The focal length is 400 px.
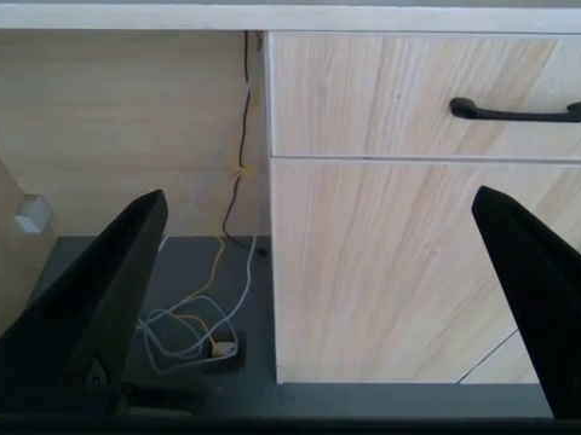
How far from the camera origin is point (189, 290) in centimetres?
119.2

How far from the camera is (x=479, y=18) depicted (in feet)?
0.982

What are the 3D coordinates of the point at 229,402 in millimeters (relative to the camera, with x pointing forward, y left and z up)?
(1033, 158, -480)

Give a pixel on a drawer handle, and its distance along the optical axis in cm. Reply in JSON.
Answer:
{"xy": [523, 116], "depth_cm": 36.2}

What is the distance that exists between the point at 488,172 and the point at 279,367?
678 millimetres

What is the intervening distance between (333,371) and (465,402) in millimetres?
347

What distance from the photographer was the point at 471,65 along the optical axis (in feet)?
1.090

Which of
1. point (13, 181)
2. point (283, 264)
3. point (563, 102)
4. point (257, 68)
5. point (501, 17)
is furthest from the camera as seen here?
point (13, 181)

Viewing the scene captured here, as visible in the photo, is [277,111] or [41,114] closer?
[277,111]

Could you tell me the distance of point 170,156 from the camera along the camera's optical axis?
1.037 metres

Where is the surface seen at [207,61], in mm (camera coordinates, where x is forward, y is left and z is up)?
(823, 171, 324)

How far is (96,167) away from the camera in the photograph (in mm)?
1076

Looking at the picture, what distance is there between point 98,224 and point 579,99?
1.267 metres

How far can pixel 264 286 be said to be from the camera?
3.951ft

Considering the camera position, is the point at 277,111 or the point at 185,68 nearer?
the point at 277,111

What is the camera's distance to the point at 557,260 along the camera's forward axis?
0.091 meters

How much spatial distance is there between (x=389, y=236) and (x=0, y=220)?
1.043 meters

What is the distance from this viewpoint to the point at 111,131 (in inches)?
38.46
